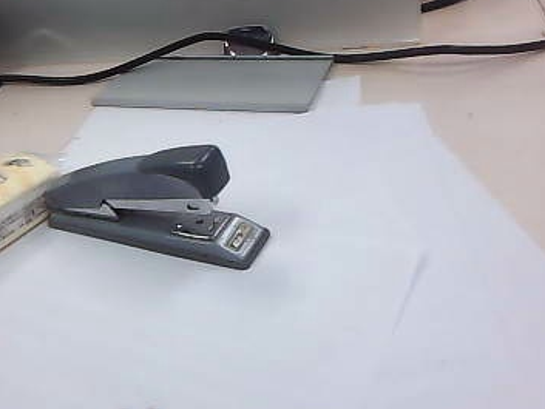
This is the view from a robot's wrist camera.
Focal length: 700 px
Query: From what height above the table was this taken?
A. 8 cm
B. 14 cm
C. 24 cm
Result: C
